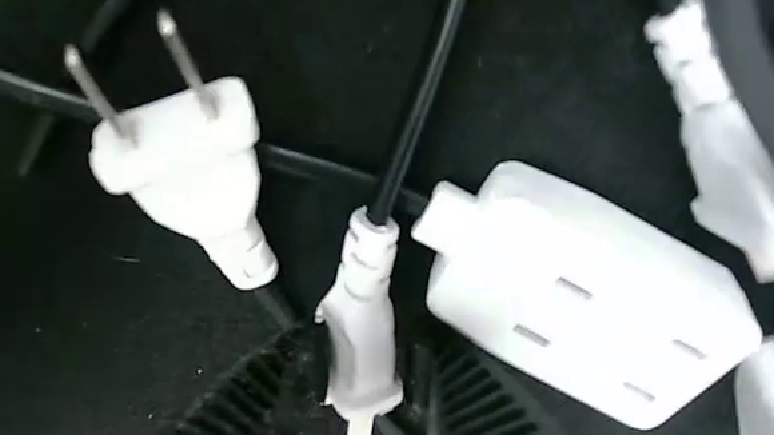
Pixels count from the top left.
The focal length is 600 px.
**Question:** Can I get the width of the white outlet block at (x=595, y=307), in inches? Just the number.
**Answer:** 1.3

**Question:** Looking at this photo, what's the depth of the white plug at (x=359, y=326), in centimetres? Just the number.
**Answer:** 11.5

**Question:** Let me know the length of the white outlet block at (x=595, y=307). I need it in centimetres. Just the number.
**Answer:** 5.8

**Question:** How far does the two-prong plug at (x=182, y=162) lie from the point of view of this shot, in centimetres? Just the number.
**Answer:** 9.7

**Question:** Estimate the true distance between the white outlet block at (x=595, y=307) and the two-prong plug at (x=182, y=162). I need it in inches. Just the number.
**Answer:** 2.8

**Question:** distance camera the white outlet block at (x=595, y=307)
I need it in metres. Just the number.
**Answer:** 0.100

